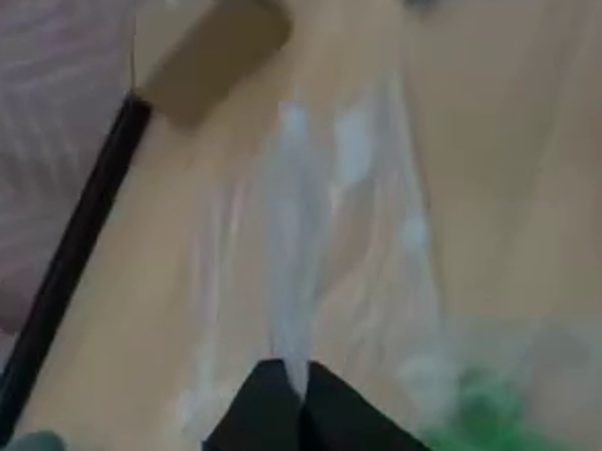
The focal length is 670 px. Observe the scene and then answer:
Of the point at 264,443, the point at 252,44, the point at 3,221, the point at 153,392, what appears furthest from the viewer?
the point at 3,221

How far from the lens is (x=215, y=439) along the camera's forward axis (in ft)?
0.25

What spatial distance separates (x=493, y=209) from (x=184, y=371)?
17.9 centimetres

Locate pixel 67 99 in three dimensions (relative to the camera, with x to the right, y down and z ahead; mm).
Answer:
(-402, -215, 1127)

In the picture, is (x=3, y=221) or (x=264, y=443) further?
(x=3, y=221)

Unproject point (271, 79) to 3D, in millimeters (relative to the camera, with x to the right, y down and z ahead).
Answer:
(-20, -90, 425)

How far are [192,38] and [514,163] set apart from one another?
23.6 centimetres

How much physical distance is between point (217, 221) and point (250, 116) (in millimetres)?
74

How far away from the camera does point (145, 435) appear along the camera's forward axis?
34.3 centimetres

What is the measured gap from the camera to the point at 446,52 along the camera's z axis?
1.061 feet

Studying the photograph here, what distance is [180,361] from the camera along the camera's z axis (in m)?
0.35

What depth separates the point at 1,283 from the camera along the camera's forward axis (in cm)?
101.3

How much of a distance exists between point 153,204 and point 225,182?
79 mm

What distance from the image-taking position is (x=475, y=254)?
0.26m

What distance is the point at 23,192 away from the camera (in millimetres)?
1065

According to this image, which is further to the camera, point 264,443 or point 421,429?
point 421,429

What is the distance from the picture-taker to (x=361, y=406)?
0.09 m

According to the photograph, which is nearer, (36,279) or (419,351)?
(419,351)

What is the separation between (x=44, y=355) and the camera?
467 millimetres

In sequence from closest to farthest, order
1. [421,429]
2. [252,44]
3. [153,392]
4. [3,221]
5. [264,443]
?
[264,443], [421,429], [153,392], [252,44], [3,221]

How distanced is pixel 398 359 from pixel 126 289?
0.760 ft

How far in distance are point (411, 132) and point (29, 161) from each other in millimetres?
914

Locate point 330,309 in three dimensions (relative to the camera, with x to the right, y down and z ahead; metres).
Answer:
(0.012, 0.038, 0.295)
